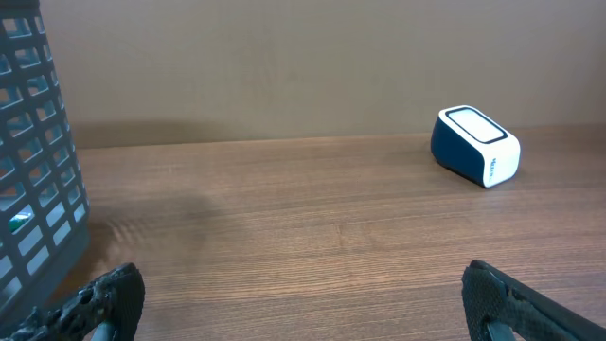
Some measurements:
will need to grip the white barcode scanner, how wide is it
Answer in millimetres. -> 137 millimeters
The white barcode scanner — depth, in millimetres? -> 450 millimeters
